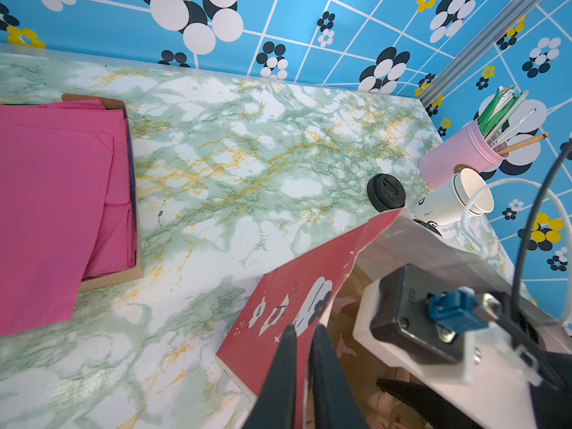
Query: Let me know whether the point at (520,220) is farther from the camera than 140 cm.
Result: nope
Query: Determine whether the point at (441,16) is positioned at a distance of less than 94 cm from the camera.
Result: yep
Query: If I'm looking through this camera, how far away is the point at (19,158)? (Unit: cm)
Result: ~27.1 cm
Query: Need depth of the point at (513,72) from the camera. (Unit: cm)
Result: ~57.4 cm
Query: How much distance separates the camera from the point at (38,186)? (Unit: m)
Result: ~0.268 m
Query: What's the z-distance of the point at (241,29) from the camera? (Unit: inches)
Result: ~17.2 in
